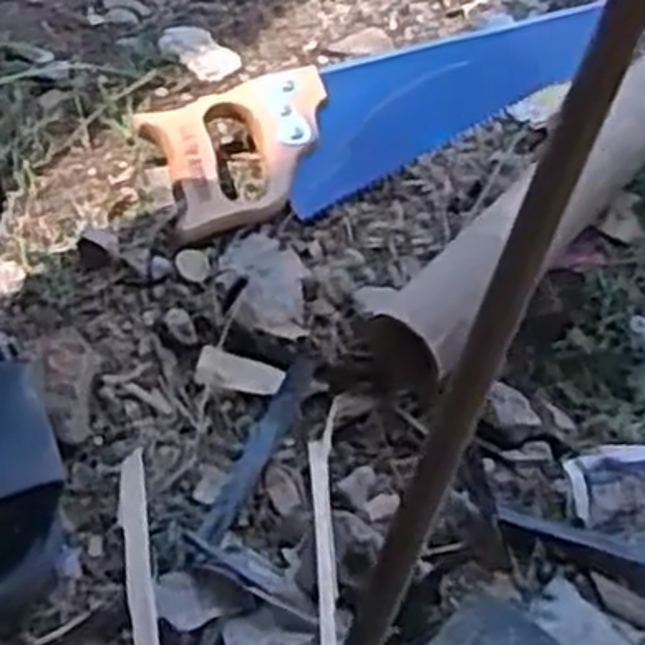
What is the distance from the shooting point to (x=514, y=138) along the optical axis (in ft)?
3.210

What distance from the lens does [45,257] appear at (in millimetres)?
844

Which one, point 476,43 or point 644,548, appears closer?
point 644,548

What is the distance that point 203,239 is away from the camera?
0.868 meters

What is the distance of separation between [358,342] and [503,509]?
16.4 centimetres

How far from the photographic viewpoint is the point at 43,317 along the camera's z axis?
2.671ft

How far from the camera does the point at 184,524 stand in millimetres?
718

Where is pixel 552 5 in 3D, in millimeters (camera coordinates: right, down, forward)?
(233, -321, 1152)

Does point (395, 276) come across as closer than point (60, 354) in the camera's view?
No

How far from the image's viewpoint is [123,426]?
77.3 centimetres

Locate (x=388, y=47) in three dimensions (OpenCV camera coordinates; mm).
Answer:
(63, -261, 1069)

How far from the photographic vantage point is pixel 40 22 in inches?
41.32

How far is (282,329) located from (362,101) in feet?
0.896

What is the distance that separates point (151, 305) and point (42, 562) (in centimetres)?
21.6

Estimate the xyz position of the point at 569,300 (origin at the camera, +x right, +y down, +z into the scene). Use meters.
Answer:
(0.190, -0.017, 0.886)

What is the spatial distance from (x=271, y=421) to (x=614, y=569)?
0.782ft

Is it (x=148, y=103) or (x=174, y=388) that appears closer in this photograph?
(x=174, y=388)

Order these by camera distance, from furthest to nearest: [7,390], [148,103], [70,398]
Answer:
[148,103] → [70,398] → [7,390]

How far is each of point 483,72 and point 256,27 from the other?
22.1cm

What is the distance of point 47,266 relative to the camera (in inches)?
33.02

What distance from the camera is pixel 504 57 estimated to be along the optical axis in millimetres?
1045

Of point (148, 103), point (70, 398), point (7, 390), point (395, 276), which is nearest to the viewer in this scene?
point (7, 390)

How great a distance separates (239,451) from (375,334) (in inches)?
5.49
